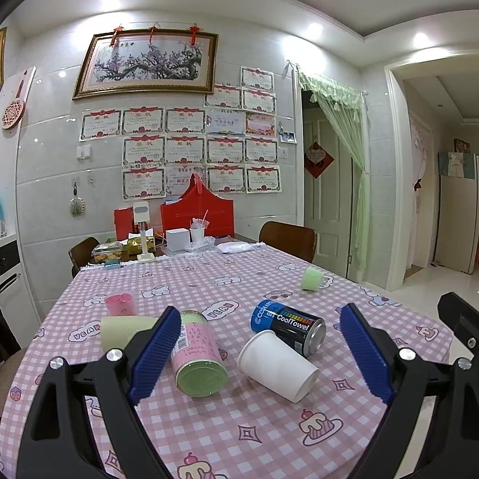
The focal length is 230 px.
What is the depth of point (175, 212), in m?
1.16
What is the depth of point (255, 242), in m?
1.08
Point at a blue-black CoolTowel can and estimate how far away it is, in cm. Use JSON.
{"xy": [289, 326], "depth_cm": 32.1}
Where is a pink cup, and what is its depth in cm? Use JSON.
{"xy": [120, 304], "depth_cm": 35.0}
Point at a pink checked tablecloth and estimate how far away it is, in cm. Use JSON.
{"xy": [258, 435], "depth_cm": 18.6}
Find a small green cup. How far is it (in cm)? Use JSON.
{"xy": [312, 278], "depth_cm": 54.0}
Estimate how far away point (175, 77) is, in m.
1.10
